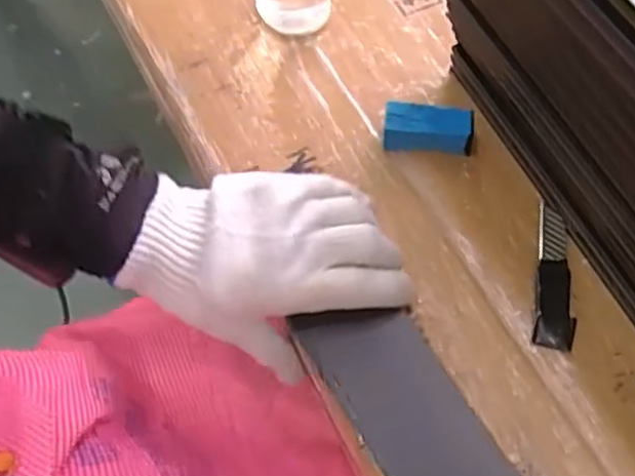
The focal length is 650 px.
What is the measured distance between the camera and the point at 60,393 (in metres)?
0.445

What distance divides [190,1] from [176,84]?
87 millimetres

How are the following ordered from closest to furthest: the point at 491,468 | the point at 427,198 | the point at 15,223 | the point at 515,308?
1. the point at 15,223
2. the point at 515,308
3. the point at 427,198
4. the point at 491,468

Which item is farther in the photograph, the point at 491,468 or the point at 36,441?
the point at 491,468

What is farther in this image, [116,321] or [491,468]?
[491,468]

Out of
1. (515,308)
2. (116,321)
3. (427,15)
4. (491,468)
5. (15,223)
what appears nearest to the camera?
(15,223)

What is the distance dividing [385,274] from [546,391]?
12.1 centimetres

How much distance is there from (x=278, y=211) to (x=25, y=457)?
0.205m

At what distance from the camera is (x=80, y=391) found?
45.8 cm

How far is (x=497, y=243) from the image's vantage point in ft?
1.385

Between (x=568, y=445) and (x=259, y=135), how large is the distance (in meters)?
0.290

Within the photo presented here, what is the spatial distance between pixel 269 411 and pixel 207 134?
0.750ft

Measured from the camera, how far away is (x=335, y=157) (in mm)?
464

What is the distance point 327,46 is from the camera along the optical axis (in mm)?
508

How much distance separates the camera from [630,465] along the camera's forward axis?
348 millimetres

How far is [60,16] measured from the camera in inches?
58.91

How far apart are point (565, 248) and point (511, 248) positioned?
36mm

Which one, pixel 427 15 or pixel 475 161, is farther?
pixel 427 15

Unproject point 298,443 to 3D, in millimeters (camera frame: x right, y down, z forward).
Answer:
(-12, 162, 518)

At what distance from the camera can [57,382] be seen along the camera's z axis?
1.480 feet

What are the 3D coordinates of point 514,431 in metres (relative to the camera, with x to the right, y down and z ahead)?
(0.116, 0.114, 0.365)

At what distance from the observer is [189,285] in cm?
36.6

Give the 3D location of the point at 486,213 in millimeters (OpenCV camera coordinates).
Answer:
(118, -17, 434)
